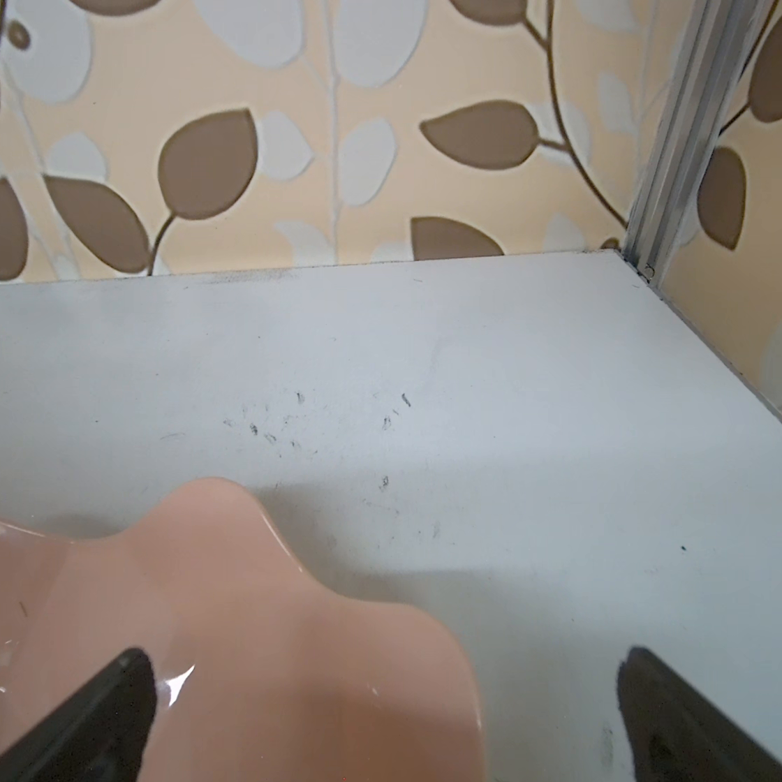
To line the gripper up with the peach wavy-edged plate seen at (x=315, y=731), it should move 0.9in left and 3.5in down.
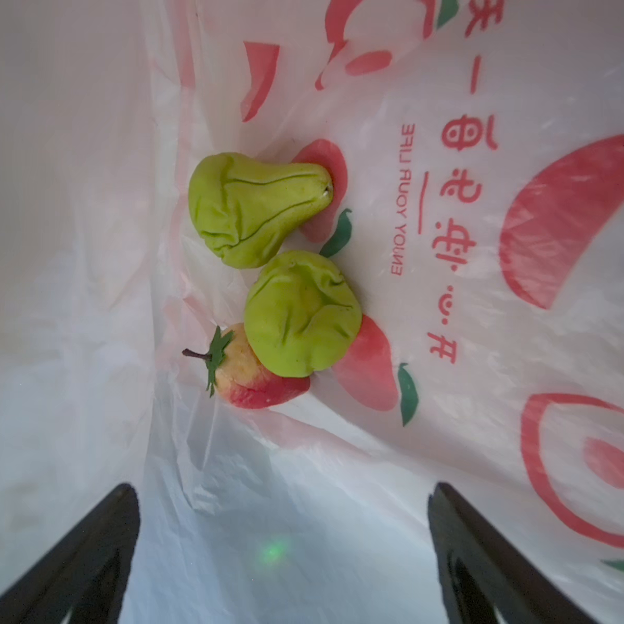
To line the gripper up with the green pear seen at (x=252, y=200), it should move 0.5in left and 2.1in up.
